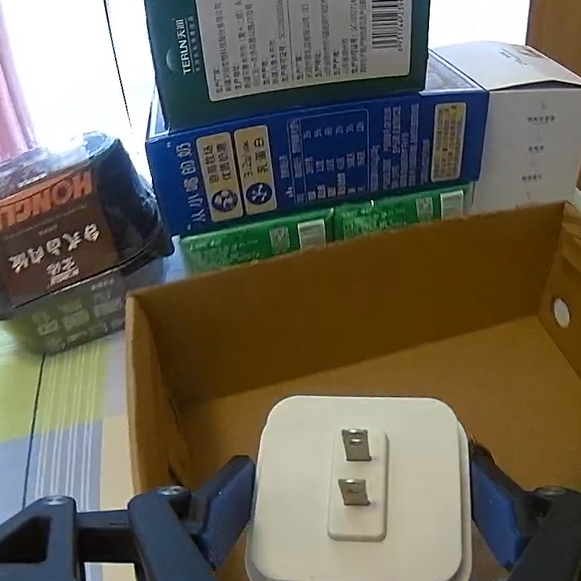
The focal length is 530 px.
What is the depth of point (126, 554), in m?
0.088
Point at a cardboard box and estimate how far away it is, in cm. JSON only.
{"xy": [249, 168], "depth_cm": 35.6}
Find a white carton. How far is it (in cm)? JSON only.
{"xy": [541, 107], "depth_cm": 41.5}
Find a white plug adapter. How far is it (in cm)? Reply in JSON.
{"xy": [364, 505], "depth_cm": 12.5}
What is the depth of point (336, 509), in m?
0.124
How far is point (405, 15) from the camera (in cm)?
31.2
